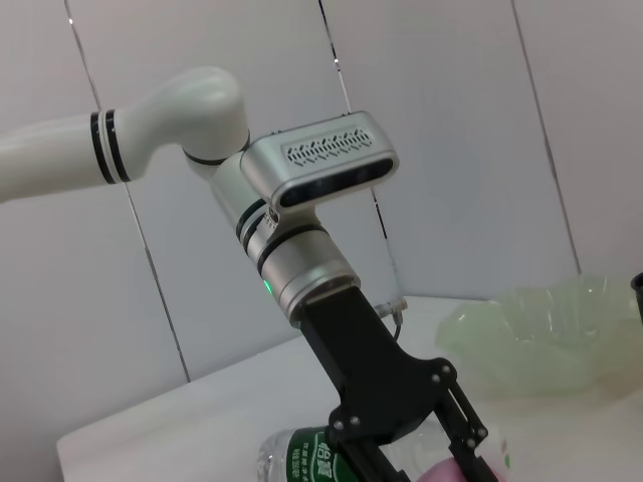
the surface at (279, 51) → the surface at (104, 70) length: 11 inches
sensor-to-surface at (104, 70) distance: 35 inches
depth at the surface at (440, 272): 39 inches
